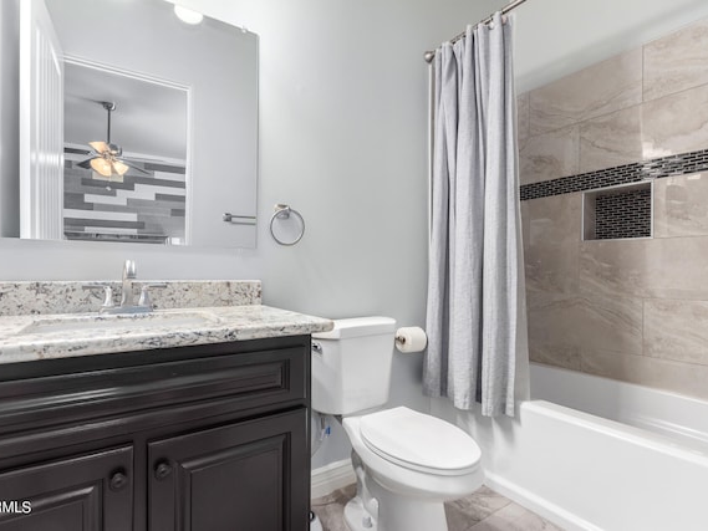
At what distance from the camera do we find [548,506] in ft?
5.14

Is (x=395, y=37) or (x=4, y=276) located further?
(x=395, y=37)

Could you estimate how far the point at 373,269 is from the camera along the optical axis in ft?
6.20

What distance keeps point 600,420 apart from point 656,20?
182cm

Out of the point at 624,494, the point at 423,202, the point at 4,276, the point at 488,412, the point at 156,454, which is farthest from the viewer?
the point at 423,202

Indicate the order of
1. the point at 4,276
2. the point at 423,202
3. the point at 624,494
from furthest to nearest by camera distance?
the point at 423,202 > the point at 624,494 > the point at 4,276

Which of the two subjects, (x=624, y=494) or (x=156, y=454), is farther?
(x=624, y=494)

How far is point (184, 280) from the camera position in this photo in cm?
138

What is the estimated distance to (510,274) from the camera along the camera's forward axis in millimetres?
1642

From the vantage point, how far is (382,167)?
1918 millimetres

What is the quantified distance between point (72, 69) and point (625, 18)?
242 cm

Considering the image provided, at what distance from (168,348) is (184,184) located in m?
0.76

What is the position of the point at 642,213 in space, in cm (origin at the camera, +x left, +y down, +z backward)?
(-141, -26, -196)

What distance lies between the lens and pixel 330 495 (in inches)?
68.1

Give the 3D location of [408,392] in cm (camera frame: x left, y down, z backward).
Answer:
(-28, 65, -201)

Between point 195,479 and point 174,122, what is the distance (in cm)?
116

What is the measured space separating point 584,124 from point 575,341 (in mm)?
1158

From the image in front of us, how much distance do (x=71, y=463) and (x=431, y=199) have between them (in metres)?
1.74

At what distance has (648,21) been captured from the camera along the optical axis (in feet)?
6.17

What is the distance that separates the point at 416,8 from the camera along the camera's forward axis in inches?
78.9

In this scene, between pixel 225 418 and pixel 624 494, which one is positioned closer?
pixel 225 418

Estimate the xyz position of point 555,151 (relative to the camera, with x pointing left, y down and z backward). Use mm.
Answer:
(-1132, -645, -2240)

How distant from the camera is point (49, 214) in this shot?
1.20 m
